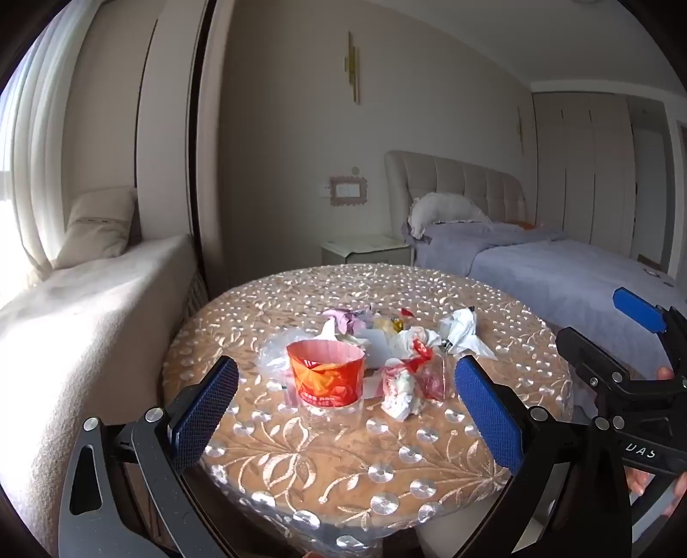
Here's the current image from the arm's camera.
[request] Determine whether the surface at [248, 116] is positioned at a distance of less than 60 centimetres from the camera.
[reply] no
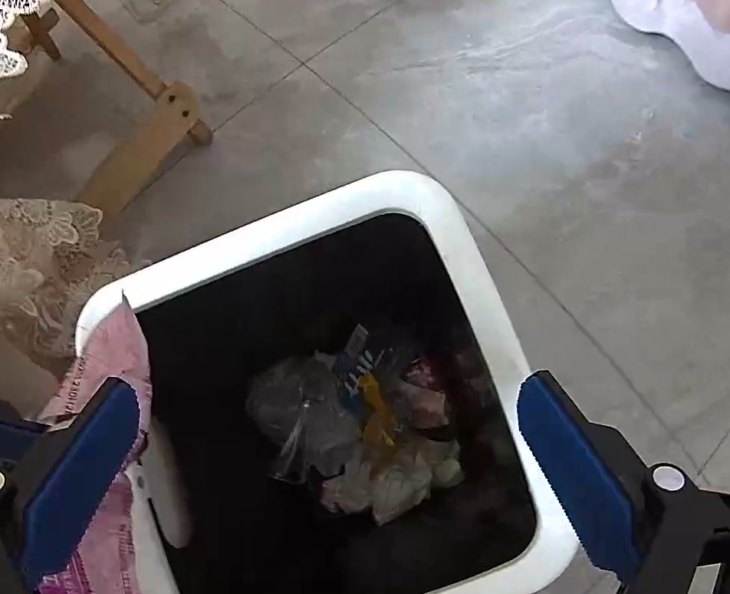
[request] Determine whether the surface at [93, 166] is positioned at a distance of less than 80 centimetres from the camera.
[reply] yes
